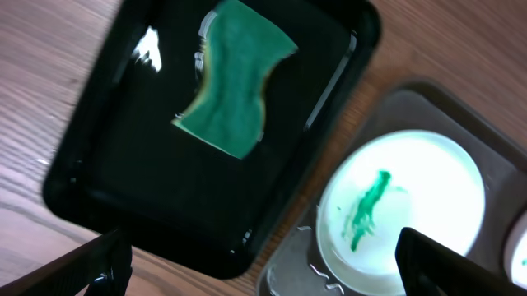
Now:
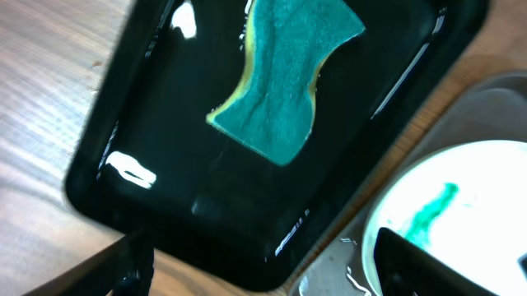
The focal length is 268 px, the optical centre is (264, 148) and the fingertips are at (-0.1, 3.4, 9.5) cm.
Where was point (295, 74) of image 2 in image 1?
[244, 82]
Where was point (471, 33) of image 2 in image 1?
[372, 47]
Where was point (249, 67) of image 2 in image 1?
[207, 78]
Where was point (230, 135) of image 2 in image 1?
[195, 136]
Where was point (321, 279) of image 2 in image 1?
[286, 268]
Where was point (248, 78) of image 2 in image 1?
[207, 87]
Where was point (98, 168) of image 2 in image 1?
[72, 173]
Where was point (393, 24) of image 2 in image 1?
[319, 43]
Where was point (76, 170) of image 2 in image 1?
[52, 179]
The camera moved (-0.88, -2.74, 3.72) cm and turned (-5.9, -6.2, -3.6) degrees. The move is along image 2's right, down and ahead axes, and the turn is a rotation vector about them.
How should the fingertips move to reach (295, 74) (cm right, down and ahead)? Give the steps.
Same point in image 1: (244, 82)
Lens distortion: small
With the camera's turn undone = (244, 82) rotated by (5.9, 6.2, 3.6) degrees = (278, 52)
Disparity in y = 52 - 74 = -22 px
Pixels from centre = 52 - 148 = -96 px
Depth = (focal length * move down - pixels from centre * move ahead) / disparity = (268 * (-2.74) - (-96) * 3.72) / (-22) = (-734.32 - (-357.12)) / (-22) = -377.2 / (-22) = 17.1 cm
Right of the camera = (x - centre x) * depth / focal length = (295 - 264) * 17.1 / 268 = 2.0 cm
Down from the camera = (y - centre y) * depth / focal length = (74 - 148) * 17.1 / 268 = -4.7 cm
Offset = (right, down, depth) - fingertips = (2.0, -4.7, 17.1) - (-0.1, 3.4, 9.5) = (2.1, -8.1, 7.6) cm
Between the fingers? no
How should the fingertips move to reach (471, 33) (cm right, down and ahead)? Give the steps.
Same point in image 1: (372, 47)
Lens distortion: small
With the camera's turn undone = (372, 47) rotated by (5.9, 6.2, 3.6) degrees = (421, 16)
Disparity in x = 421 - 471 = -50 px
Pixels from centre = 421 - 264 = 157 px
Depth = (focal length * move right - pixels from centre * move ahead) / disparity = (268 * (-0.88) - 157 * 3.72) / (-50) = (-235.84 - 584.04) / (-50) = -819.88 / (-50) = 16.4 cm
Right of the camera: about 12.8 cm
Down from the camera: about -7.2 cm
Offset = (right, down, depth) - fingertips = (12.8, -7.2, 16.4) - (-0.1, 3.4, 9.5) = (12.9, -10.6, 6.9) cm
Between the fingers? no
